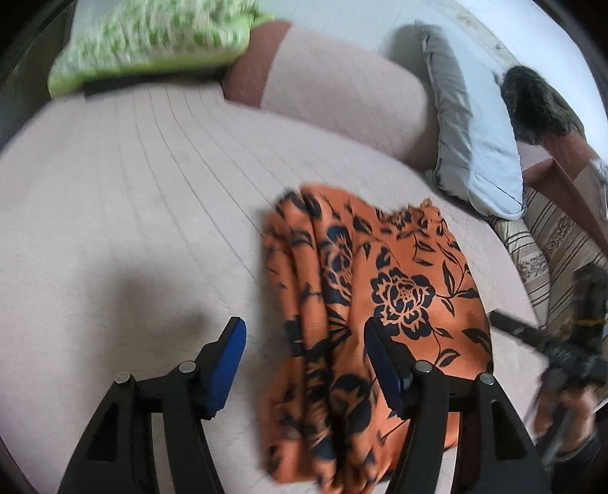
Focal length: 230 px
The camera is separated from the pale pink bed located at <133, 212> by 17 centimetres.
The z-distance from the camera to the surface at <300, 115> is 47 centimetres.
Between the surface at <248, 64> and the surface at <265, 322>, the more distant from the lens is the surface at <248, 64>.
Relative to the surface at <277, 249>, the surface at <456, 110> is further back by 25 centimetres.
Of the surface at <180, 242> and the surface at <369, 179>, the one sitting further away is the surface at <369, 179>.
